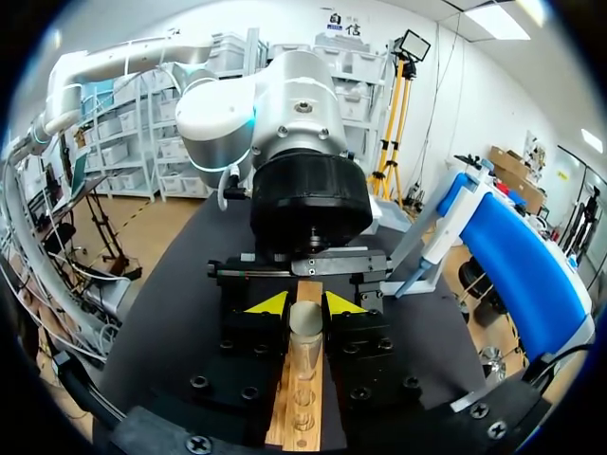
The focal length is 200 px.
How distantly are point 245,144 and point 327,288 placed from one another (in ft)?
0.970

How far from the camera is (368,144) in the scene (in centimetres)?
199.6

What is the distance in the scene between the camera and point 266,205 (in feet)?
0.296

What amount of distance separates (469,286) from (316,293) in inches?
43.85

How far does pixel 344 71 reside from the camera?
1.348 meters

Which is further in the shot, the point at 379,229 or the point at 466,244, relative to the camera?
the point at 379,229

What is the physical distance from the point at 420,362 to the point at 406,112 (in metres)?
2.407

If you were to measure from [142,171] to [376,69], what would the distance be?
3.061 metres

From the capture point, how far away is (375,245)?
496mm

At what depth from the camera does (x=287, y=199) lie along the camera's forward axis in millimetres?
85

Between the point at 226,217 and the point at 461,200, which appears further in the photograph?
the point at 226,217

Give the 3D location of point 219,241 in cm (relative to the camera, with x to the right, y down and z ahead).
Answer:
(-21.8, 4.8, 46.0)

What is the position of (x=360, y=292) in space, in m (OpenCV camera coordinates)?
(0.042, 0.056, 0.148)

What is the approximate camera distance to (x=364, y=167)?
6.047ft

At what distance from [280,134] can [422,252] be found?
0.693 feet

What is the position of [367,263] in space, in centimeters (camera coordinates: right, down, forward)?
(4.5, 3.1, 14.3)

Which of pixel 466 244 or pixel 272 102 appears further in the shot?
pixel 466 244

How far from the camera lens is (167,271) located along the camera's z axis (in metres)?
0.354

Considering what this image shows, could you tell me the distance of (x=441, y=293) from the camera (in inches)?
14.18

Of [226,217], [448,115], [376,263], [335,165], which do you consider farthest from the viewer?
[448,115]

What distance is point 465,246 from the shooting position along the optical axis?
1.736 m

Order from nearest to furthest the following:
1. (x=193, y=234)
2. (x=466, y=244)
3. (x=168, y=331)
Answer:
1. (x=466, y=244)
2. (x=168, y=331)
3. (x=193, y=234)

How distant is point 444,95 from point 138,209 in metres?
4.004
